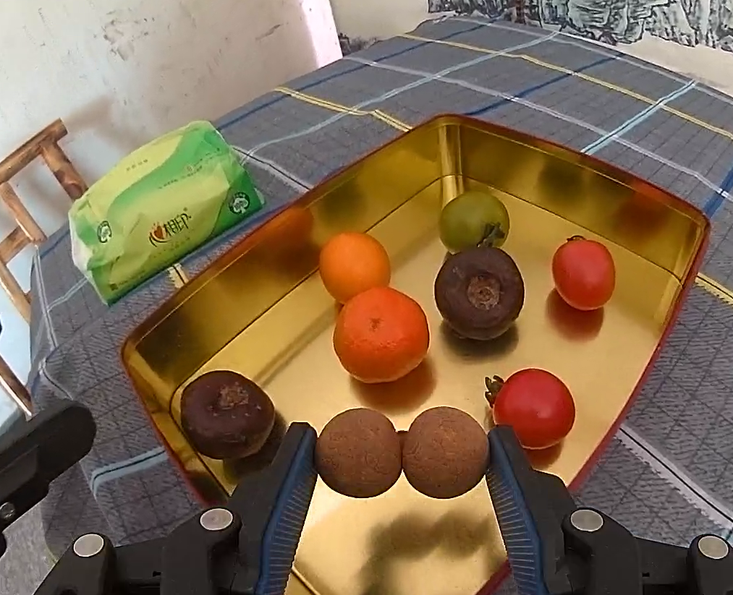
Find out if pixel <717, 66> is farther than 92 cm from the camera no
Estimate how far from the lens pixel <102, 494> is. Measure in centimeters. 17.0 cm
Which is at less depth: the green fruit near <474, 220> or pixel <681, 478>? pixel <681, 478>
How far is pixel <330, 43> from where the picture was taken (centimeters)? 99.0 cm
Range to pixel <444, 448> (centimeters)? 10.4 cm
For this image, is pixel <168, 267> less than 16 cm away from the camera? no
